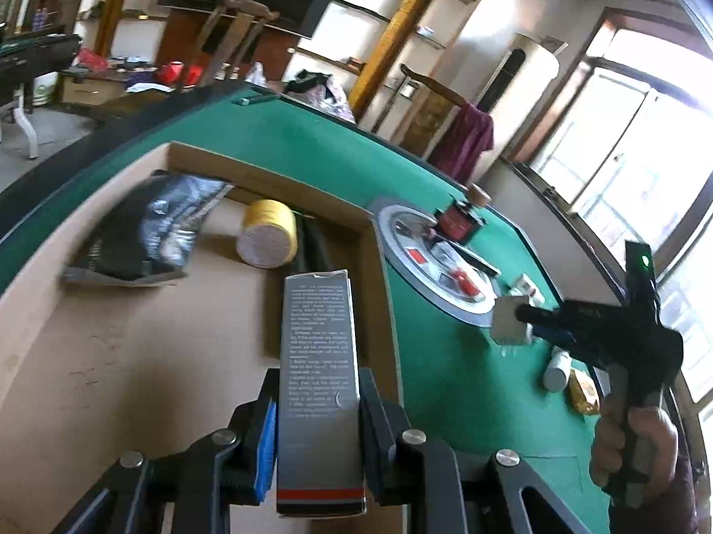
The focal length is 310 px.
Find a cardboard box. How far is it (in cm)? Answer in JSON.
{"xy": [71, 377], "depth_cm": 11.9}
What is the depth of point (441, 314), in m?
0.294
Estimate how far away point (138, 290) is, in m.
0.167
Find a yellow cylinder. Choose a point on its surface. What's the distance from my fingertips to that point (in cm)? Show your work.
Where the fingertips would meet: pixel (317, 378), depth ≈ 13.1 cm
Yellow cylinder: pixel (268, 238), depth ≈ 20.8 cm
Forward = object depth - fingertip depth = 20.8 - 13.1 = 7.7 cm
Right of the fingertips ≈ -3.4 cm
Down from the fingertips ≈ -7.5 cm
Distance = sqrt(forward^2 + right^2 + down^2) = sqrt(7.7^2 + (-3.4)^2 + (-7.5)^2) = 11.3 cm
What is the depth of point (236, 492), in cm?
6.2
